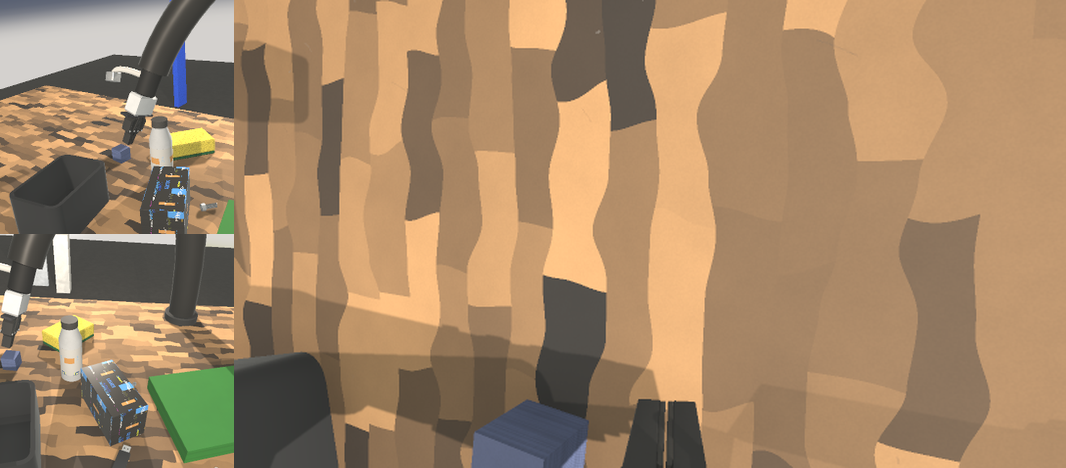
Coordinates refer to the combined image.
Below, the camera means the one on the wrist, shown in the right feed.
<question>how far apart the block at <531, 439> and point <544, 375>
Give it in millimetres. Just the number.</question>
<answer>28</answer>
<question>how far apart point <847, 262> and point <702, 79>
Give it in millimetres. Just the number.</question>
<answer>74</answer>
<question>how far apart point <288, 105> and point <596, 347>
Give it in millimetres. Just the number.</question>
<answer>211</answer>
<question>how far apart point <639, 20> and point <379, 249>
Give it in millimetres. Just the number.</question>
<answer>158</answer>
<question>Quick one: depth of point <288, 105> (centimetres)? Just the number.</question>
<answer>22.5</answer>
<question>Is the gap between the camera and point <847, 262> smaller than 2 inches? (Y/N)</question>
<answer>N</answer>
